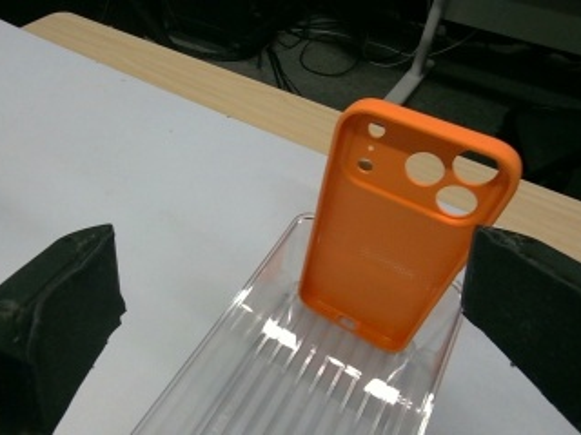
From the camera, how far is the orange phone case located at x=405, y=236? 20.1 cm
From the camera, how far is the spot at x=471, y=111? 153.9 cm
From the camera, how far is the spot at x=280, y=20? 176.4 cm
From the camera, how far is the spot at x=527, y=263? 8.0 cm
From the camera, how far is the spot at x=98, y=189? 33.1 cm
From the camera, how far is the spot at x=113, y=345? 24.8 cm
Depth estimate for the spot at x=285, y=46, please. 176.9 cm
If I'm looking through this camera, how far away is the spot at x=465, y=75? 169.3 cm
